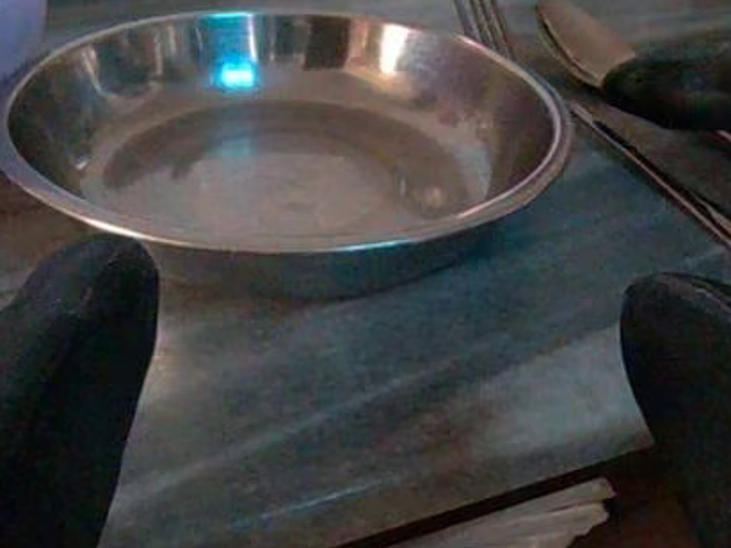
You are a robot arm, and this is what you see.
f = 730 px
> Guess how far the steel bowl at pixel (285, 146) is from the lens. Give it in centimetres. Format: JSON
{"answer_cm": 23.3}
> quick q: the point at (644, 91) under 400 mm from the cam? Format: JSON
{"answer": true}
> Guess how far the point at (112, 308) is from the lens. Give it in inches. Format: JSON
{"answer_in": 3.3}
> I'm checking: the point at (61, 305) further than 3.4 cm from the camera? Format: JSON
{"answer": true}
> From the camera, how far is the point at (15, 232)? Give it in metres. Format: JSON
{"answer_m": 0.187}
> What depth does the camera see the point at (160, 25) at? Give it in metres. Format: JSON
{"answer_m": 0.233}
